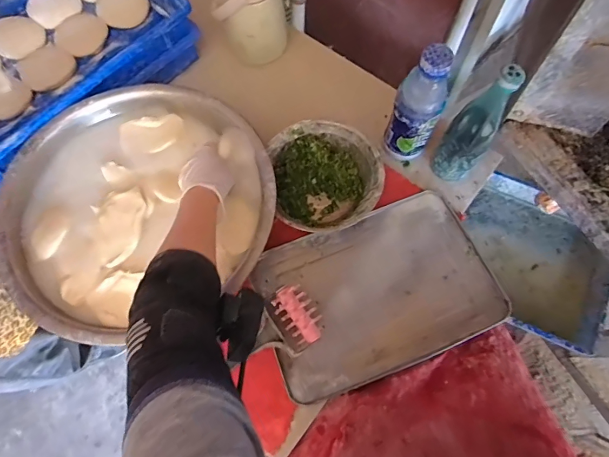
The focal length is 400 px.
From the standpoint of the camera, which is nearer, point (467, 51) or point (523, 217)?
point (523, 217)

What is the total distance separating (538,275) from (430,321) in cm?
47.3

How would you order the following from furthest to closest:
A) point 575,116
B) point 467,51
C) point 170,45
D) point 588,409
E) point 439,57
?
point 588,409 → point 467,51 → point 170,45 → point 575,116 → point 439,57

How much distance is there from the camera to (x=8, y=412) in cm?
127.5

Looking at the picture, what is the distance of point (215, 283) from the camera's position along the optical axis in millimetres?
407

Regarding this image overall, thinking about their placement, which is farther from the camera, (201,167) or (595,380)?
(595,380)

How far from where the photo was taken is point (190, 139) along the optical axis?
63.0 centimetres

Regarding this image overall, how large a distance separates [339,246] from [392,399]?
0.766 ft

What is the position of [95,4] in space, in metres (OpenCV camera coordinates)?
(-0.394, -0.422, 0.754)

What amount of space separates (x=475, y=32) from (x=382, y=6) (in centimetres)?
39.1

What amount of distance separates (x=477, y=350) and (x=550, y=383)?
3.109 feet

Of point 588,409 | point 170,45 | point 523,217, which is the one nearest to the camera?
point 170,45

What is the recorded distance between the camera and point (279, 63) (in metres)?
0.754

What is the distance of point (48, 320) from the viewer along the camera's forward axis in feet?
1.659

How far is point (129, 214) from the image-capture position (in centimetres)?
56.5

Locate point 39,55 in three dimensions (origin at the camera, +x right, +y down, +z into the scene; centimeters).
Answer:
(-47.5, -31.0, 71.8)

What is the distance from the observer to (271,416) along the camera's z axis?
0.559 metres

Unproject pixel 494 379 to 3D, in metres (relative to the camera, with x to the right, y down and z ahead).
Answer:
(0.269, 0.214, 0.569)

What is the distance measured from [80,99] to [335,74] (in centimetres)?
42.9

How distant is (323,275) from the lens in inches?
24.54

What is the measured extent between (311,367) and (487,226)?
594 mm

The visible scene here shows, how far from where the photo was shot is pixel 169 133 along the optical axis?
0.627 metres

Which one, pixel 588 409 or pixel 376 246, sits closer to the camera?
pixel 376 246
